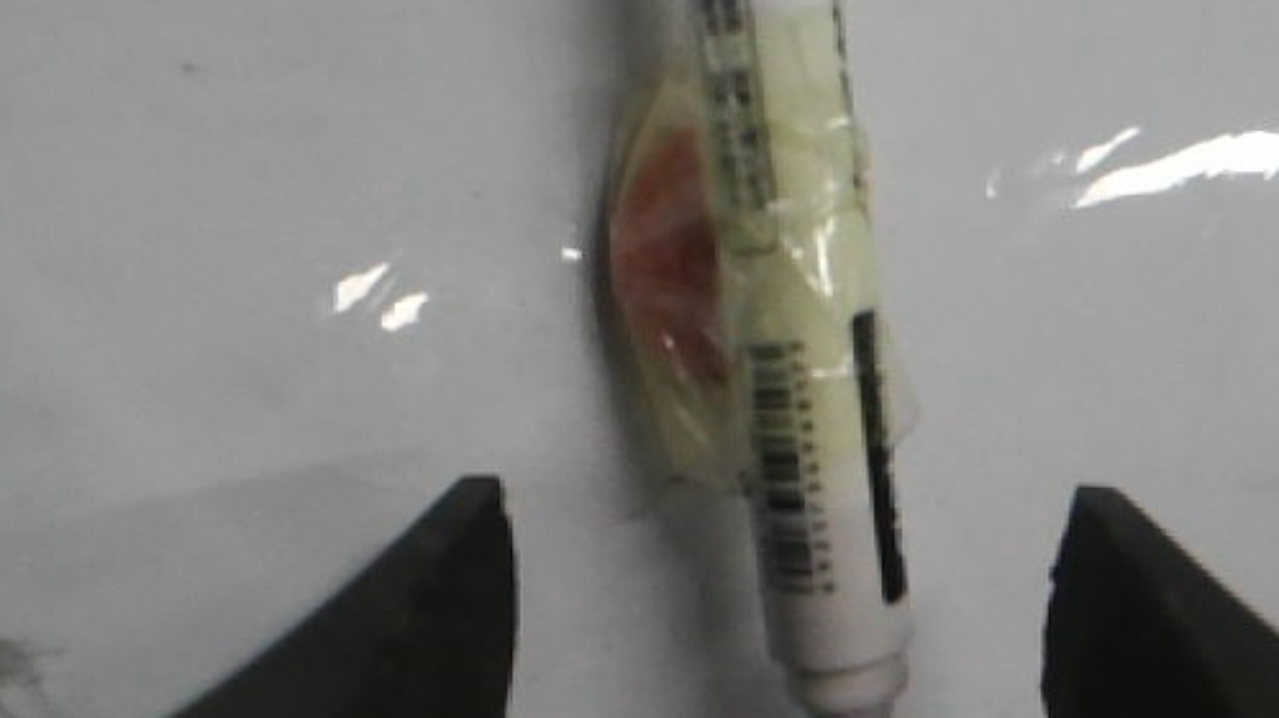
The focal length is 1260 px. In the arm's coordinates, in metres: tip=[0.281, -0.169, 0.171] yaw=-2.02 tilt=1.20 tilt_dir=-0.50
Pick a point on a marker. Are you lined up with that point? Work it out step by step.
Marker: pixel (788, 211)
Where the gripper would land if lowered straight down: (783, 588)
Offset right in the picture ~ -0.005 m
Offset up in the picture ~ 0.023 m
Picture right, in the arm's axes = (cos(yaw), sin(yaw)) = (cos(-2.02), sin(-2.02)) = (-0.434, -0.901)
Picture up, in the arm's axes = (-sin(yaw), cos(yaw)) = (0.901, -0.434)
Move = offset right * picture right + offset up * picture up = -0.005 * (-0.434, -0.901) + 0.023 * (0.901, -0.434) = (0.023, -0.005) m
Goal = tip + move = (0.281, -0.169) + (0.023, -0.005) = (0.304, -0.174) m
Distance to move = sqrt(0.023**2 + (-0.005)**2) = 0.024 m
Lined up (within 0.02 m)? 0.024 >= 0.02, so no
